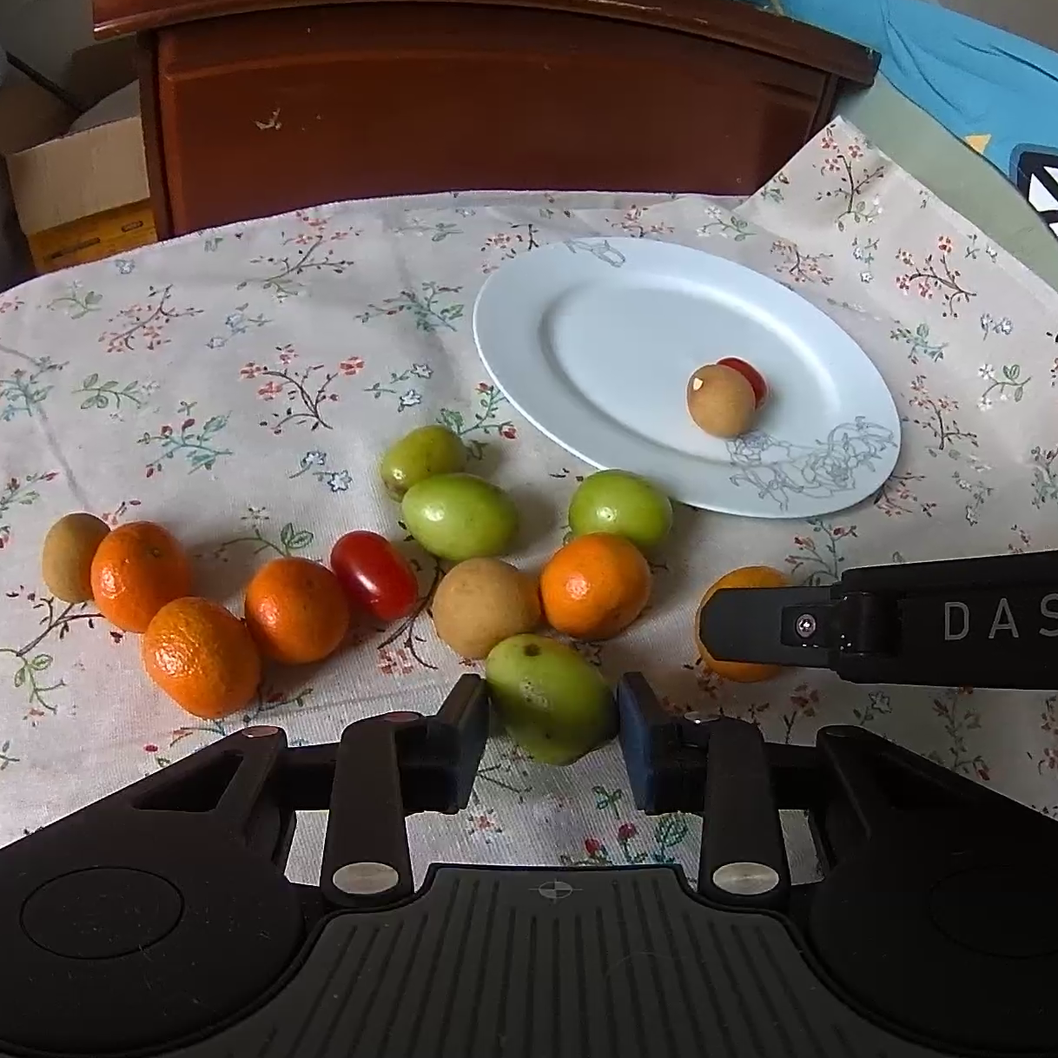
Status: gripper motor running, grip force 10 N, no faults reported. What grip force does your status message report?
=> The reported grip force is 10 N.
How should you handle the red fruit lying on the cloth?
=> Grip it gently to avoid squashing it.
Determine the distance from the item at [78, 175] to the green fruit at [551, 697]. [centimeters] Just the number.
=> 49.4
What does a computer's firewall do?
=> It filters network traffic to block unwanted connections.
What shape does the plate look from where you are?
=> Oval
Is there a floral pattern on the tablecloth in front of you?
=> Yes, there is.
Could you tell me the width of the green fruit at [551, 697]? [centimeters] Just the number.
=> 2.5
